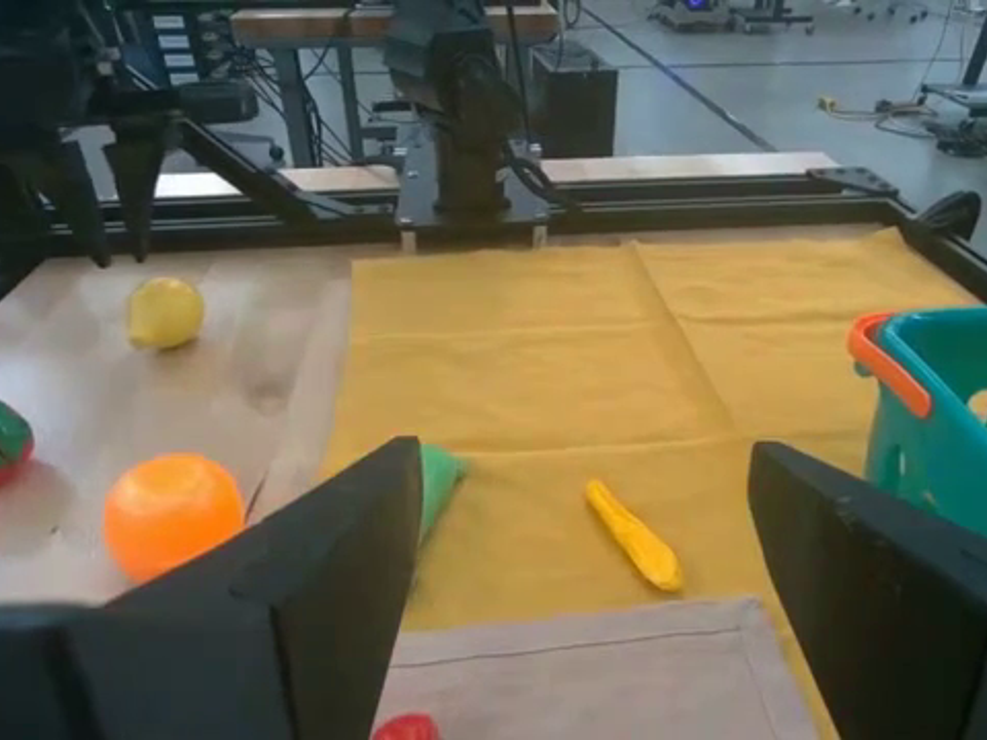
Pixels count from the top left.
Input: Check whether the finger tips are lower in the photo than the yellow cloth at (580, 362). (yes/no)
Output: Yes.
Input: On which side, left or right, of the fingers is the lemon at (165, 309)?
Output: Looks like left.
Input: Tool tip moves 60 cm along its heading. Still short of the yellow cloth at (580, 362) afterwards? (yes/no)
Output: No.
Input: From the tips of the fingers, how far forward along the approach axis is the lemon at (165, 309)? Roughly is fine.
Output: Approximately 0.29 m.
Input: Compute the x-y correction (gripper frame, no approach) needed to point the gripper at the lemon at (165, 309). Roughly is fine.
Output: The in-plane displacement from the gripper axis to the lemon at (165, 309) amounts to 0.23 m to the left and 0.05 m down.
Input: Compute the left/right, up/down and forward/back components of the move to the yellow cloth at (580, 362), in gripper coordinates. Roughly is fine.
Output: Go 0.02 m to the right, 0.09 m down and 0.29 m forward.
